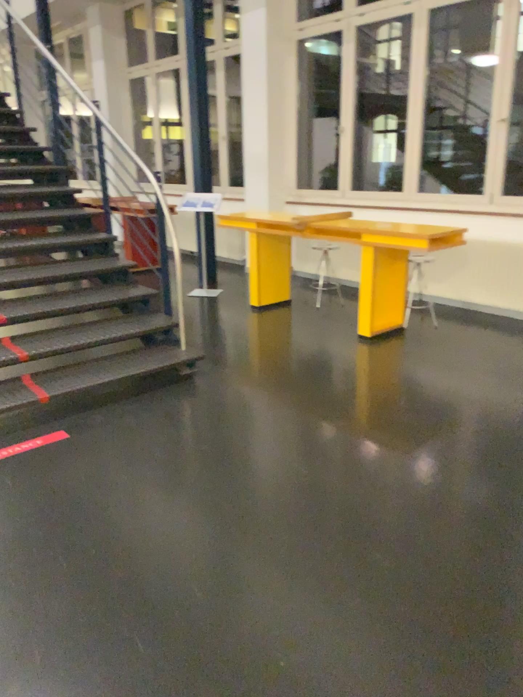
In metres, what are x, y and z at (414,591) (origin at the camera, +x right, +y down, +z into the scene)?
(0.52, 0.85, 1.95)

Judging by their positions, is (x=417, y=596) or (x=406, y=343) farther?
(x=406, y=343)

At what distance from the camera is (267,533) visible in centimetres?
226

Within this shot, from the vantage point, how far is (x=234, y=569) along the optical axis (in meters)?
2.07

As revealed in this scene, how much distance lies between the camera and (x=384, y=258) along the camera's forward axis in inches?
181

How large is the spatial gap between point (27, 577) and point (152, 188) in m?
2.61

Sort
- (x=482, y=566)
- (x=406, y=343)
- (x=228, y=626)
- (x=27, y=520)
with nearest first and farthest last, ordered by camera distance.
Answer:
(x=228, y=626)
(x=482, y=566)
(x=27, y=520)
(x=406, y=343)

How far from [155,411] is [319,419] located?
96 cm

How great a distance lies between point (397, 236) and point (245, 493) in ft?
8.17

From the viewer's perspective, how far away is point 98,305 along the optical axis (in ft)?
13.3

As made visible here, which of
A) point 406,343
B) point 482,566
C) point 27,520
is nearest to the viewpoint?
point 482,566

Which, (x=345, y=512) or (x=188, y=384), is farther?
(x=188, y=384)

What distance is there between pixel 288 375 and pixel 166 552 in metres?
1.85

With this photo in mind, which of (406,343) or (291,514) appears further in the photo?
(406,343)

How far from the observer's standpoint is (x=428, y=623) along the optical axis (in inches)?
71.3

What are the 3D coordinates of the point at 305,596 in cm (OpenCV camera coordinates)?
(15, 86, 194)

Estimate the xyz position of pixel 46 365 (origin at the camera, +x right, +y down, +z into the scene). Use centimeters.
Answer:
(-133, 15, 356)

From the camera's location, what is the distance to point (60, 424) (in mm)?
3225

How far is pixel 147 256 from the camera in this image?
4410 millimetres

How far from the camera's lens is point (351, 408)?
3.35 m

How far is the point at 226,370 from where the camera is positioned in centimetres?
397

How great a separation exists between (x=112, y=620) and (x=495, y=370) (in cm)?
294

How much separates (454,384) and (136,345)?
2.15 m
